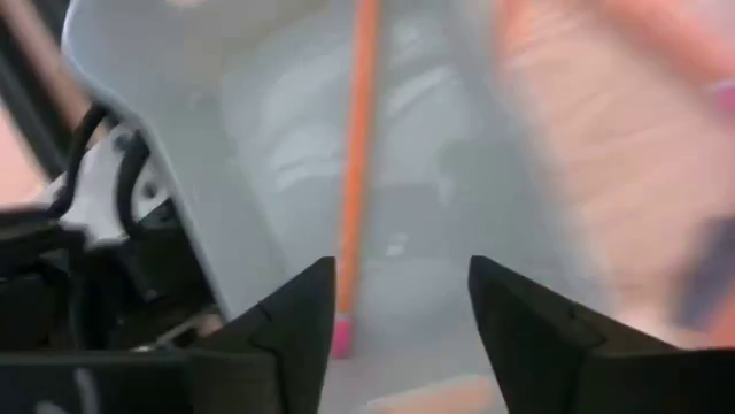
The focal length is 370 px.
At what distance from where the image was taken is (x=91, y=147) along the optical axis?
0.674ft

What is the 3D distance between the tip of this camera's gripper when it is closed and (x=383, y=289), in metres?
0.094

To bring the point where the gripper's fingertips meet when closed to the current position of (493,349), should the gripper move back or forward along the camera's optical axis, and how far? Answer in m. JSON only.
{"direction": "back", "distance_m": 0.019}

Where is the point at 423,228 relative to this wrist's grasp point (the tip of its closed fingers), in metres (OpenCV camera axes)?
(0.017, -0.010, 0.083)

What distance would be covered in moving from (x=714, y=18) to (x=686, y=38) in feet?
0.039

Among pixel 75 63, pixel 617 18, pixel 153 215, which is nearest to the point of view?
pixel 75 63

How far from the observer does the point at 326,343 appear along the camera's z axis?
0.092 metres

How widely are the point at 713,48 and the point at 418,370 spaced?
0.204 metres

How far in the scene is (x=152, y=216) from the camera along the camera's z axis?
0.656ft

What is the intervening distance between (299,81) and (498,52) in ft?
0.329

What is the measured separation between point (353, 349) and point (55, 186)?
201 mm

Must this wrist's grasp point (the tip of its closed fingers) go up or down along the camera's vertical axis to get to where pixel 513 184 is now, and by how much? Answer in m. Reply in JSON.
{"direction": "up", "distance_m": 0.032}

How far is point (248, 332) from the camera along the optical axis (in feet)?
0.206

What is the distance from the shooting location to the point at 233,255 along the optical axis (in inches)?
8.00

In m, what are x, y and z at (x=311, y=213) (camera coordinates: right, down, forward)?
(-0.032, 0.002, 0.203)

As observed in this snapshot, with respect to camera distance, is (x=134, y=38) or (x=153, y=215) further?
(x=153, y=215)

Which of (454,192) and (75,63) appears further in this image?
(454,192)

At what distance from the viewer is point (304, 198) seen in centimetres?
20.3

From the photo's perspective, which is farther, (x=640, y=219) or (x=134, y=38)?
(x=640, y=219)

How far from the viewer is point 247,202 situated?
0.684ft

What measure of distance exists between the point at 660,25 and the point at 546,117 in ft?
0.197

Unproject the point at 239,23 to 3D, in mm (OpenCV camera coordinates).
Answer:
(-68, -96, 190)

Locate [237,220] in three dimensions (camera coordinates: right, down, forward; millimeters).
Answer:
(-74, 5, 206)

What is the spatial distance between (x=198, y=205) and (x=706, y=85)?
247 millimetres

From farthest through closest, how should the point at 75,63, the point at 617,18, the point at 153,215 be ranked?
the point at 153,215
the point at 617,18
the point at 75,63

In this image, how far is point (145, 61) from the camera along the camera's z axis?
156mm

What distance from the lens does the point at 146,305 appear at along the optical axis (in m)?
0.152
